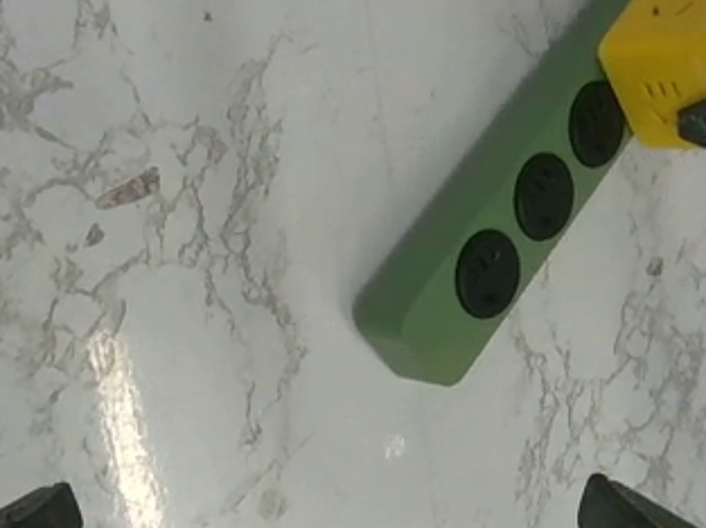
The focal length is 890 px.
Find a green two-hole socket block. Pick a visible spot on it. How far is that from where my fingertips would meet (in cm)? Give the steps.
Where the fingertips would meet: at (325, 506), depth ~ 14.9 cm
Green two-hole socket block: at (445, 289), depth ~ 35.9 cm
Ahead = object depth - fingertip depth = 35.9 - 14.9 = 21.0 cm
Right of the fingertips ~ 4.6 cm
Down from the fingertips ~ -6.2 cm
Distance = sqrt(ahead**2 + right**2 + down**2) = sqrt(21.0**2 + 4.6**2 + (-6.2)**2) = 22.4 cm
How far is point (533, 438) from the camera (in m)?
0.432
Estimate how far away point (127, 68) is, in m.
0.313
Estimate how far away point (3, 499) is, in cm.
30.7
